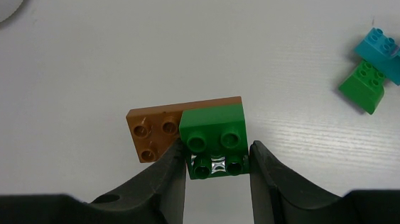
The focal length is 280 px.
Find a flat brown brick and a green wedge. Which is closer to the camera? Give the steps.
Flat brown brick: pixel (156, 132), depth: about 14.7 cm
Green wedge: pixel (361, 88), depth: about 29.8 cm
Comparison: 14.7 < 29.8
Answer: flat brown brick
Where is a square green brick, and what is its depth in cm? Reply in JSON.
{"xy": [215, 132], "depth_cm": 13.1}
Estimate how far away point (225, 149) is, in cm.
13.4
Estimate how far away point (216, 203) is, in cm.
33.3
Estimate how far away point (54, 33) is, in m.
0.392
